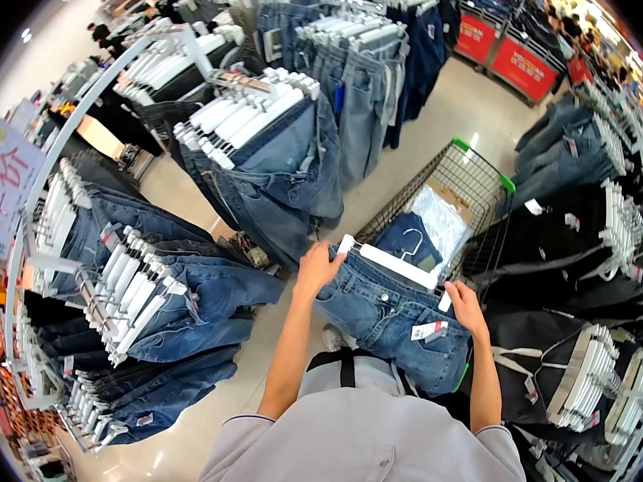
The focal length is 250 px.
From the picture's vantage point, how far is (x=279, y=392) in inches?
14.61

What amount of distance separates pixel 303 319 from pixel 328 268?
0.129 meters

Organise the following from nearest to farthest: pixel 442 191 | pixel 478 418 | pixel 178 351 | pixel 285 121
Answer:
pixel 478 418 → pixel 285 121 → pixel 178 351 → pixel 442 191

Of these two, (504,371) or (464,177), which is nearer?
(504,371)

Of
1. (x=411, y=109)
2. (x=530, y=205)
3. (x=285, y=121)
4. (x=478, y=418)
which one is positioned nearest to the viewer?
(x=478, y=418)

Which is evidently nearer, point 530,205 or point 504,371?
point 504,371

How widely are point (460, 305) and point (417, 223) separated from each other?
2.147ft

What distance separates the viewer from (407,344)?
0.513m

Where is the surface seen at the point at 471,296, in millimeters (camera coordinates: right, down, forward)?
(332, 118, 462)

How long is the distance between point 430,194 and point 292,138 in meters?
0.785

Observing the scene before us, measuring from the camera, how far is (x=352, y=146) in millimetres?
1074

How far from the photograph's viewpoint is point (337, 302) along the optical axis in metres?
0.570

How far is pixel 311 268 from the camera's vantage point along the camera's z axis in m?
0.513

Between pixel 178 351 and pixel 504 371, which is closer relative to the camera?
pixel 504 371

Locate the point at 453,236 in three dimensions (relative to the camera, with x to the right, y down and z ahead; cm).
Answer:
(64.1, -2.9, 107.5)

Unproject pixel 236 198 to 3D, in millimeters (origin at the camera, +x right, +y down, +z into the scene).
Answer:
(-247, -125, 680)

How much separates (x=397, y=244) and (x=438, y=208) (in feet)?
0.980

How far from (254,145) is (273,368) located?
0.479 m

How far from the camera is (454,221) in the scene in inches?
42.54

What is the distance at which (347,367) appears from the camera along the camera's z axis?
527mm

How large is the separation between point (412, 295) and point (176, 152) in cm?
72.5

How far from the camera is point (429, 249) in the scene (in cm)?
100.3

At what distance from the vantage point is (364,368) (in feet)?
1.715
